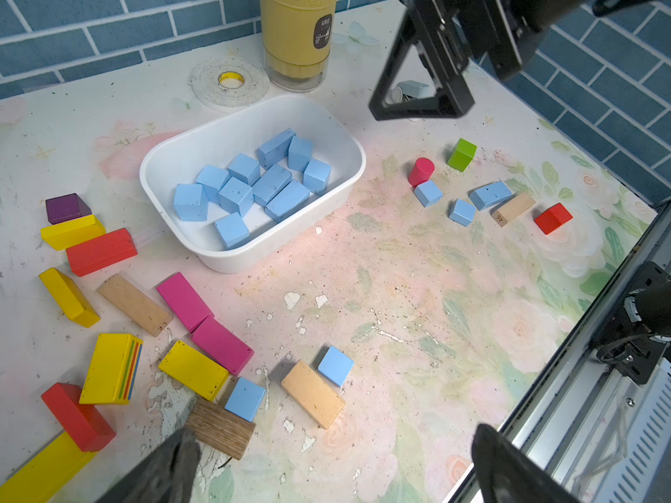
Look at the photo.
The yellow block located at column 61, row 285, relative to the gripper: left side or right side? left
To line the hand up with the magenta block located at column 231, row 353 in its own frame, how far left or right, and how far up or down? left 102 mm, down 111 mm
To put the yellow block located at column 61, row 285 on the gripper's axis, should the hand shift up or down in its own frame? down
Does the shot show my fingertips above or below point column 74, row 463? above
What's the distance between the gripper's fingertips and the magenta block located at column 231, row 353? 217 mm
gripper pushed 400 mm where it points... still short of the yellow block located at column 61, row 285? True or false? false
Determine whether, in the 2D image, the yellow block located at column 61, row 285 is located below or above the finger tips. above
